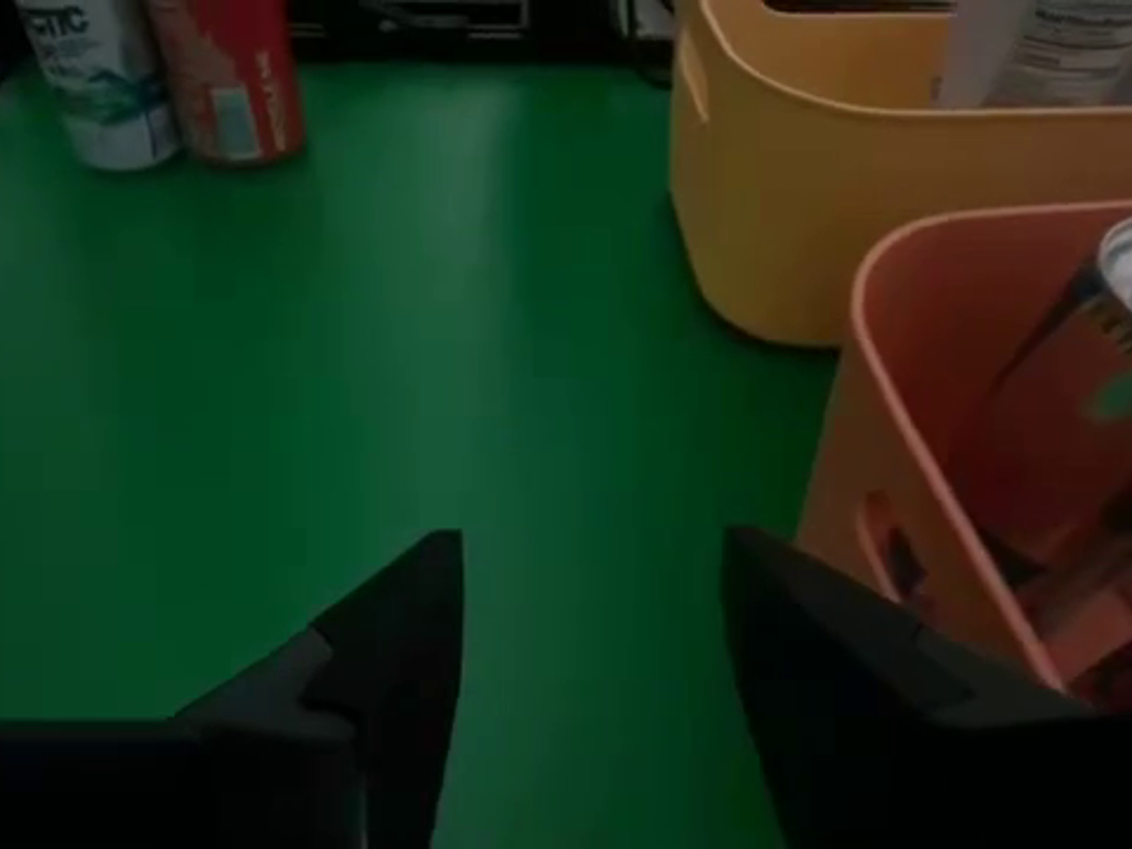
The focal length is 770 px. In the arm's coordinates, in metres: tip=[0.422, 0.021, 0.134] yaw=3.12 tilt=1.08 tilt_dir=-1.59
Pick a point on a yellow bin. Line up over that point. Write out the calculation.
Yellow bin: at (817, 156)
Spot straight below the gripper: (547, 819)
Gap right in the picture ~ 0.096 m
Gap up in the picture ~ 0.185 m
Picture right, in the arm's axes = (cos(yaw), sin(yaw)) = (cos(3.12), sin(3.12)) = (-1.000, 0.022)
Picture up, in the arm's axes = (-sin(yaw), cos(yaw)) = (-0.022, -1.000)
Move = gap right * picture right + gap up * picture up = 0.096 * (-1.000, 0.022) + 0.185 * (-0.022, -1.000) = (-0.100, -0.183) m
Goal = tip + move = (0.422, 0.021) + (-0.100, -0.183) = (0.322, -0.162) m
Distance to move = sqrt((-0.100)**2 + (-0.183)**2) = 0.209 m
Lined up before moving (within 0.02 m)? 0.209 >= 0.02, so no
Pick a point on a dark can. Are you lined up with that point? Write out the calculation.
Dark can: at (1100, 458)
Spot straight below the gripper: (547, 819)
Gap right in the picture ~ 0.123 m
Gap up in the picture ~ 0.050 m
Picture right, in the arm's axes = (cos(yaw), sin(yaw)) = (cos(3.12), sin(3.12)) = (-1.000, 0.022)
Picture up, in the arm's axes = (-sin(yaw), cos(yaw)) = (-0.022, -1.000)
Move = gap right * picture right + gap up * picture up = 0.123 * (-1.000, 0.022) + 0.050 * (-0.022, -1.000) = (-0.124, -0.047) m
Goal = tip + move = (0.422, 0.021) + (-0.124, -0.047) = (0.298, -0.026) m
Distance to move = sqrt((-0.124)**2 + (-0.047)**2) = 0.133 m
Lined up (within 0.02 m)? 0.133 >= 0.02, so no
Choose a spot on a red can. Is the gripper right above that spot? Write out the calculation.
Red can: at (251, 119)
Spot straight below the gripper: (547, 819)
Gap right in the picture ~ -0.145 m
Gap up in the picture ~ 0.326 m
Picture right, in the arm's axes = (cos(yaw), sin(yaw)) = (cos(3.12), sin(3.12)) = (-1.000, 0.022)
Picture up, in the arm's axes = (-sin(yaw), cos(yaw)) = (-0.022, -1.000)
Move = gap right * picture right + gap up * picture up = -0.145 * (-1.000, 0.022) + 0.326 * (-0.022, -1.000) = (0.138, -0.329) m
Goal = tip + move = (0.422, 0.021) + (0.138, -0.329) = (0.560, -0.308) m
Distance to move = sqrt(0.138**2 + (-0.329)**2) = 0.357 m
Lined up (within 0.02 m)? 0.357 >= 0.02, so no
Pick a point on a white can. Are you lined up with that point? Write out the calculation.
White can: at (88, 34)
Spot straight below the gripper: (547, 819)
Gap right in the picture ~ -0.208 m
Gap up in the picture ~ 0.315 m
Picture right, in the arm's axes = (cos(yaw), sin(yaw)) = (cos(3.12), sin(3.12)) = (-1.000, 0.022)
Picture up, in the arm's axes = (-sin(yaw), cos(yaw)) = (-0.022, -1.000)
Move = gap right * picture right + gap up * picture up = -0.208 * (-1.000, 0.022) + 0.315 * (-0.022, -1.000) = (0.201, -0.320) m
Goal = tip + move = (0.422, 0.021) + (0.201, -0.320) = (0.623, -0.299) m
Distance to move = sqrt(0.201**2 + (-0.320)**2) = 0.378 m
Lined up (within 0.02 m)? 0.378 >= 0.02, so no
